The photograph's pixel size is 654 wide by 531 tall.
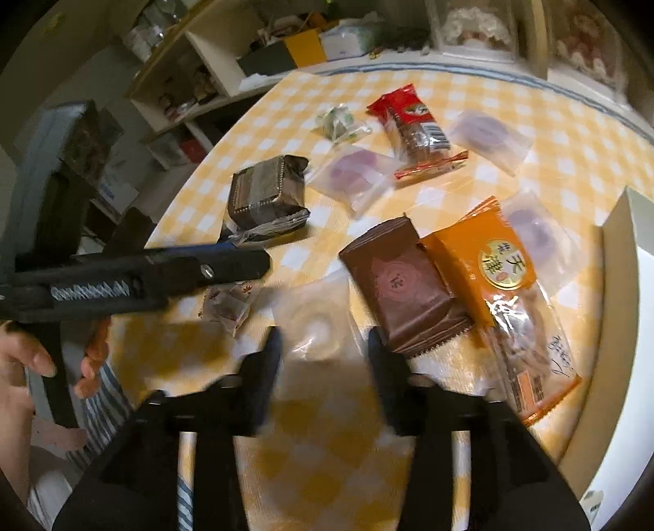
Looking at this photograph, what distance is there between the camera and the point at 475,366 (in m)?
0.111

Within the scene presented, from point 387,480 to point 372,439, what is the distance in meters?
0.028

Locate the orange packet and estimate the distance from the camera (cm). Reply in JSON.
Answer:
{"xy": [507, 294], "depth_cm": 9.9}

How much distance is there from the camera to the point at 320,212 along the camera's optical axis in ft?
0.636

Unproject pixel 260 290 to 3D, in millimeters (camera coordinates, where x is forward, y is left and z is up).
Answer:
(178, 44, -16)

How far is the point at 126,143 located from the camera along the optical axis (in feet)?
3.825

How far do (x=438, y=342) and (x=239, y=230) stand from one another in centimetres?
15.7

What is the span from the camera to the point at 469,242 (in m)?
0.117

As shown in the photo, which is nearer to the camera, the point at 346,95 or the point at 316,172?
the point at 316,172

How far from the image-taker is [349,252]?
165mm

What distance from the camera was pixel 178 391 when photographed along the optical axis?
0.543 feet

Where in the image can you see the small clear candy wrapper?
[227, 304]

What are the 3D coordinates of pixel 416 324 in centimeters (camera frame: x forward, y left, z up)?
(12.7, -5.1, -3.1)

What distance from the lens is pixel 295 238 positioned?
0.630 feet

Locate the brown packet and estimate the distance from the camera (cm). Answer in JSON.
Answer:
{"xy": [403, 286], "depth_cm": 13.8}

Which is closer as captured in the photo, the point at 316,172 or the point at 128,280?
the point at 128,280

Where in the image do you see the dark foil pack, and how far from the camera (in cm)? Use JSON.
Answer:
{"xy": [266, 192], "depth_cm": 17.9}

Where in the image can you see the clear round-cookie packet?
(317, 327)

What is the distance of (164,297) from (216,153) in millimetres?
263

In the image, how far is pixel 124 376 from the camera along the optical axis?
19.2 cm

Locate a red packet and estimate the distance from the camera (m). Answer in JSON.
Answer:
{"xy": [413, 127], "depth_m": 0.164}

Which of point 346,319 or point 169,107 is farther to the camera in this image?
point 169,107

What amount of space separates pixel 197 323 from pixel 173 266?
0.373 feet
